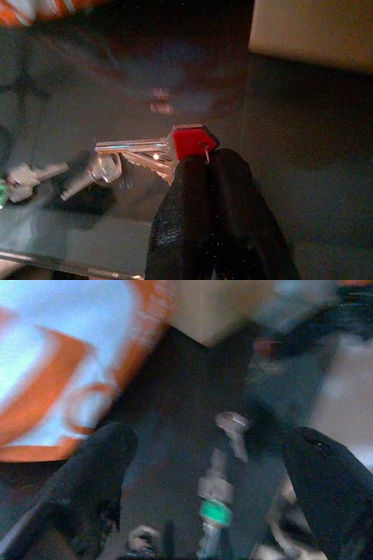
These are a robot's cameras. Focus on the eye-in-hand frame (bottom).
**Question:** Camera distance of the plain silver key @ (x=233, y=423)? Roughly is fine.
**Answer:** 10 inches

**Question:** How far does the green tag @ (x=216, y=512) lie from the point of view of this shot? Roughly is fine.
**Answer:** 9 inches

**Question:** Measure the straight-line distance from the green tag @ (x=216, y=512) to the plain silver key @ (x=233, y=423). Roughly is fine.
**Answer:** 4 inches

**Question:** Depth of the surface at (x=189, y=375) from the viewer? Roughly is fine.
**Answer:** 12 inches

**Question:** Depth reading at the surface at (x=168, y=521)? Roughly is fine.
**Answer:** 9 inches

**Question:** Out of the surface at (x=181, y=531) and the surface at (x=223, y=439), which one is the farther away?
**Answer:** the surface at (x=223, y=439)

